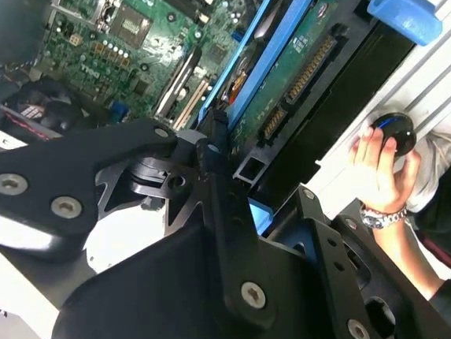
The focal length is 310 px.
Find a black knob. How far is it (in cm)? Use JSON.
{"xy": [394, 129], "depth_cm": 43.1}
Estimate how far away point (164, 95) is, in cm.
36.9
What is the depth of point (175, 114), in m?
0.455
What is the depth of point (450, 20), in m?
0.398
